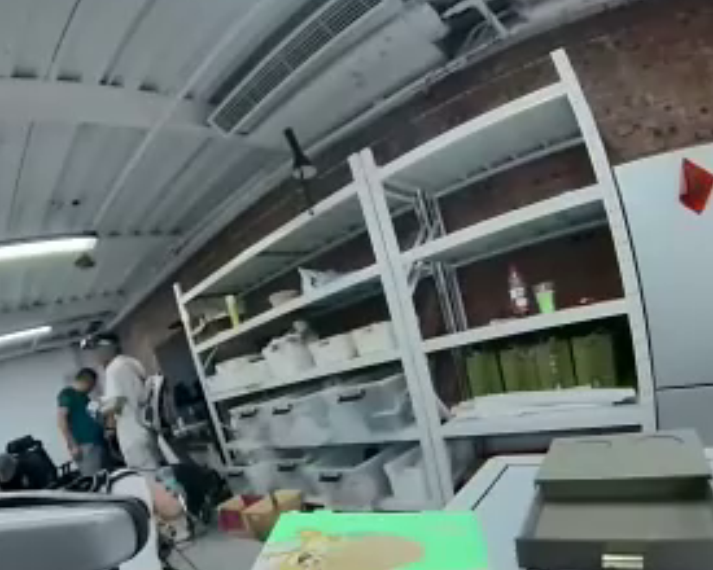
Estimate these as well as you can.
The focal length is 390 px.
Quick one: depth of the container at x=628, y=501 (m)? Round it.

0.42

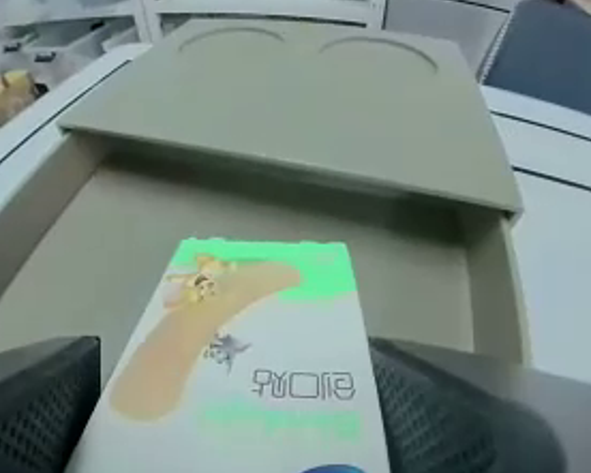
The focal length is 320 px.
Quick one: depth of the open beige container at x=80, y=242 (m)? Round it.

0.16

